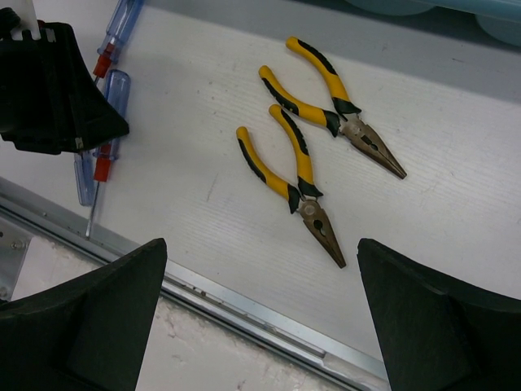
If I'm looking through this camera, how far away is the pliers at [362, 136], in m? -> roughly 0.279 metres
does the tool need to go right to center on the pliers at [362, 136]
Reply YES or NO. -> YES
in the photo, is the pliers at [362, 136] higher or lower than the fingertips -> higher
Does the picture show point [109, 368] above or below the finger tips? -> below
